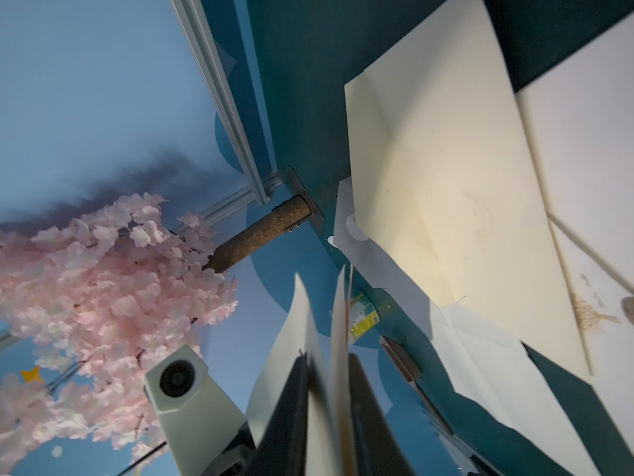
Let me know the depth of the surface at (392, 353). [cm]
59.4 centimeters.
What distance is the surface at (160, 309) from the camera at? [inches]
20.0 inches.
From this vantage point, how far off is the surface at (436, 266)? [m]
0.257 meters.
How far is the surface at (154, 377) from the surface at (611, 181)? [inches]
10.0 inches.
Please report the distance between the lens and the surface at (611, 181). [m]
0.105 meters.
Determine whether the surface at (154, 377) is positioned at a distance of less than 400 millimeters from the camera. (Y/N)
Y.
